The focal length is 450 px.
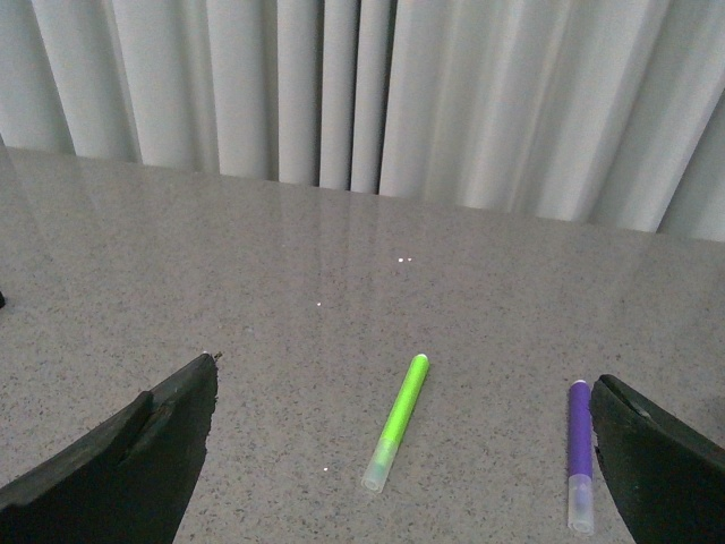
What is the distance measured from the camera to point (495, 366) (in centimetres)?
40.8

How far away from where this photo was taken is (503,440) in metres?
0.340

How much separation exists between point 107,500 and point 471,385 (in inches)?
13.84

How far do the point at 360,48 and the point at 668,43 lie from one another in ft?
1.326

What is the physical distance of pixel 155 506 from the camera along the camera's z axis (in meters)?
0.077

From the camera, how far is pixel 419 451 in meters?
0.330

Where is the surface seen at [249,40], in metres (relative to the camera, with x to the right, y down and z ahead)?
(-0.162, -0.344, 0.648)

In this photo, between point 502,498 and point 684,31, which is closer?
point 502,498

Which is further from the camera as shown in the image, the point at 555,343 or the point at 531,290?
the point at 531,290

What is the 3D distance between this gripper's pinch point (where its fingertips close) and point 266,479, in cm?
24.6

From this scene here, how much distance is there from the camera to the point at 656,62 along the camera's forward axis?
602mm

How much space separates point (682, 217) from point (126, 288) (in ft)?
2.588

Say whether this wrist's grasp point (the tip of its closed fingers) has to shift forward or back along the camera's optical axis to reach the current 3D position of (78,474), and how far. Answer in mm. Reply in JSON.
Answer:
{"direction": "back", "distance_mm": 36}

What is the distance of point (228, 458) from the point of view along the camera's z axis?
12.51 inches

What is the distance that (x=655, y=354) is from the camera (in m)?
0.431

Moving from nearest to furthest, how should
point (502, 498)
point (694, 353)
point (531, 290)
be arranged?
point (502, 498)
point (694, 353)
point (531, 290)

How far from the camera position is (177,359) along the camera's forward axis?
1.292 ft

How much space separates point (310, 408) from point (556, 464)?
18.7cm

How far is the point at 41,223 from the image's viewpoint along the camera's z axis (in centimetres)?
59.1

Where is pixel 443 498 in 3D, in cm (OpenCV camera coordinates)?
(5.4, 14.6, 30.0)

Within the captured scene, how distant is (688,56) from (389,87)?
38.8 centimetres

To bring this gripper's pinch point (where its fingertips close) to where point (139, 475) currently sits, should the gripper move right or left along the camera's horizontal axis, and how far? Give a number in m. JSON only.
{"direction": "left", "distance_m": 0.044}

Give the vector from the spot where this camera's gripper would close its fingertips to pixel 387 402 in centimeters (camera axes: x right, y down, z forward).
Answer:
(1.2, 7.9, 26.4)

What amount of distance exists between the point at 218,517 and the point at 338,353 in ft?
0.559

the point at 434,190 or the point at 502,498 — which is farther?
the point at 434,190

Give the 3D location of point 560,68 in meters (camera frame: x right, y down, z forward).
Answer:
(0.273, -0.289, 0.617)

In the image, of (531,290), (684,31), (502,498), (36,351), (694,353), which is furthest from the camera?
(684,31)
